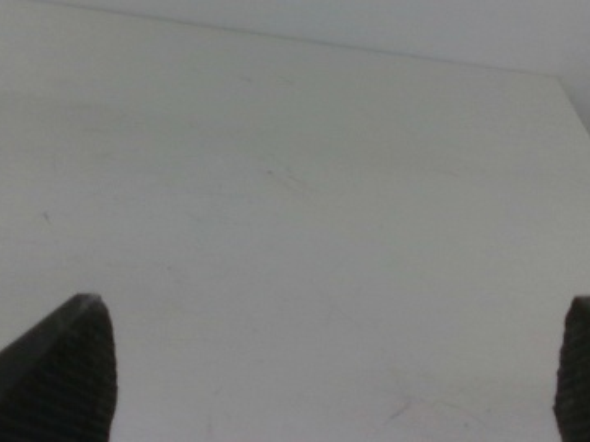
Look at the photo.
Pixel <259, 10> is 2cm above the table.
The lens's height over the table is 25cm.
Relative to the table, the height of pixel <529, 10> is 6cm.
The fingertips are 17cm off the table.
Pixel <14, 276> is 0cm above the table.
